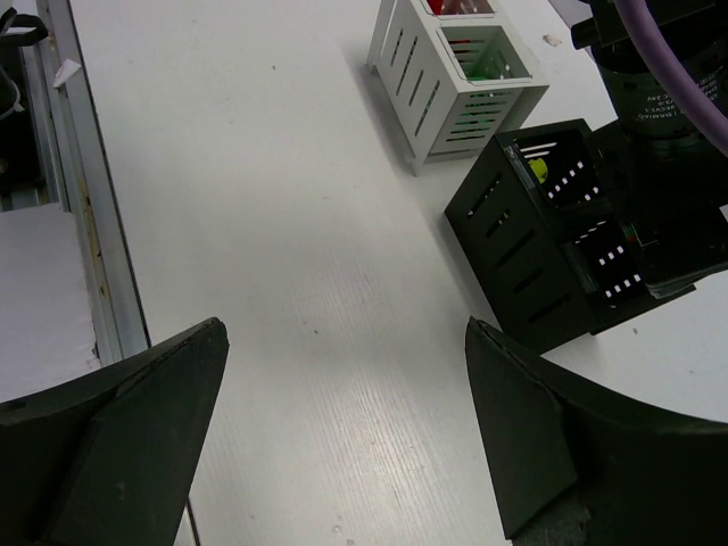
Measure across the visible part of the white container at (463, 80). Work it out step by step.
Physical size ≈ 15.3 cm
Edges: (389, 94), (519, 39)
Size in the image = √((519 − 389)² + (94 − 39)²) = 141 px
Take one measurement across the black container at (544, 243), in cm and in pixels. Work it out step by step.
Physical size ≈ 18.5 cm
Edges: (501, 135), (589, 331)
Size in the image = √((589 − 501)² + (331 − 135)²) = 215 px
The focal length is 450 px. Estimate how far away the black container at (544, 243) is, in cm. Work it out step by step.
Distance from the camera = focal length × physical size / size in the image = 450 × 18.5 / 215 = 38.7 cm
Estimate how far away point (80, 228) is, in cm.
42.3
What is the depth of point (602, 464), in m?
0.07
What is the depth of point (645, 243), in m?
0.27
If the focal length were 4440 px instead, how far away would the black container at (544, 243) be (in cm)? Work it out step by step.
Distance from the camera = focal length × physical size / size in the image = 4440 × 18.5 / 215 = 382.0 cm
